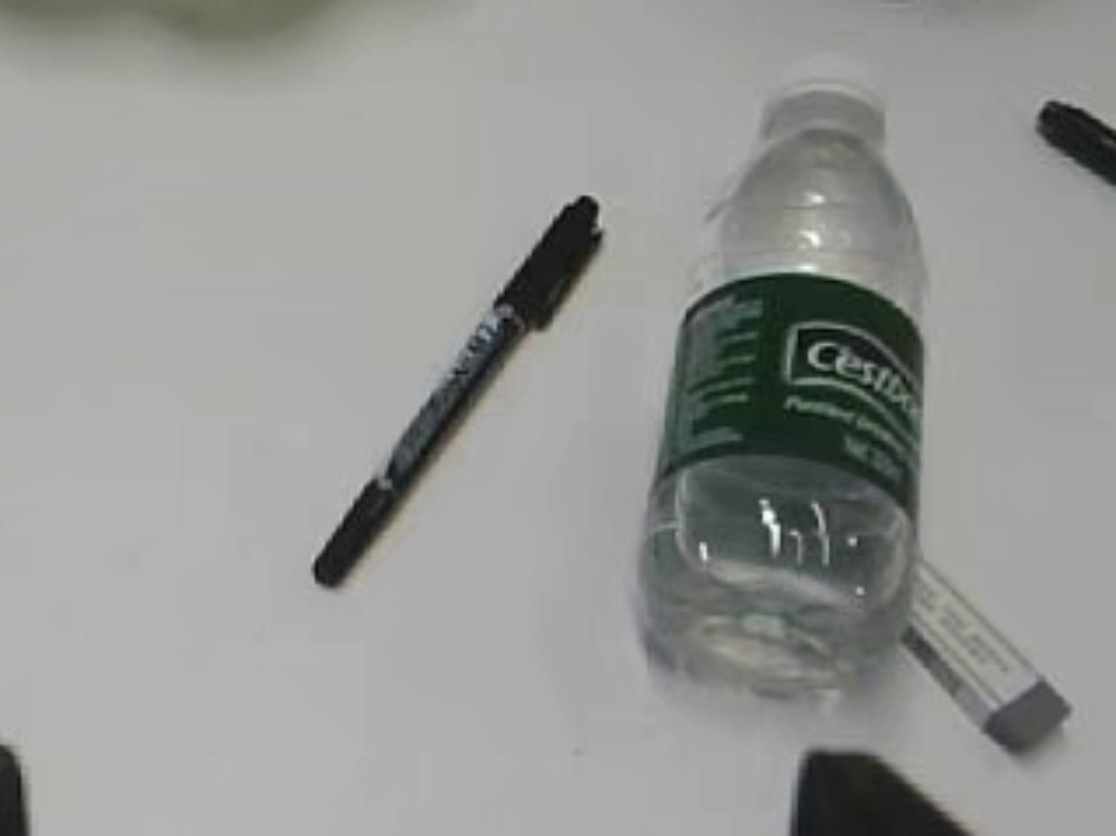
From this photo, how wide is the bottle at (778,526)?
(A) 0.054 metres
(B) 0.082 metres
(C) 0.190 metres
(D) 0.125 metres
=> A
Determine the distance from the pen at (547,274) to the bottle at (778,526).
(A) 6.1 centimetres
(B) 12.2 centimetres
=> B
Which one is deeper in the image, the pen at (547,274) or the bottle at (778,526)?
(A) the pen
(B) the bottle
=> A
